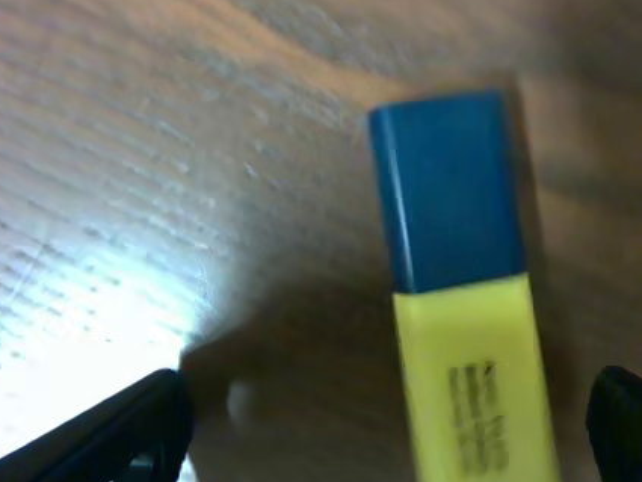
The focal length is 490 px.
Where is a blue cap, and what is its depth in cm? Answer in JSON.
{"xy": [452, 195], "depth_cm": 8.6}
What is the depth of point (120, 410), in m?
0.074
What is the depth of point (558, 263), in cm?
10.3
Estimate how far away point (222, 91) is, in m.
0.099
